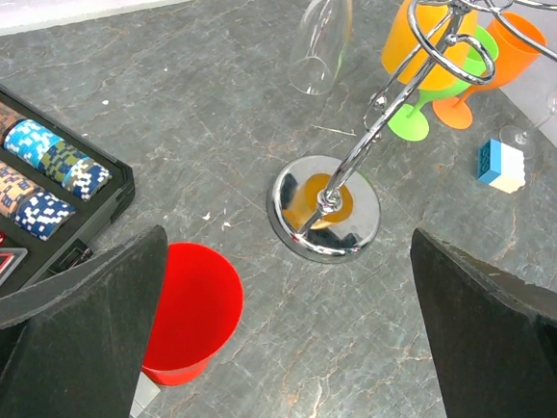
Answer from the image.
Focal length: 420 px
Which side of the image centre is crowded by the red cup seen at (171,360), right or left?

left

To approach the red cup seen at (171,360) from its side facing toward the gripper, should you come in from the left or right, in the camera's view?

right

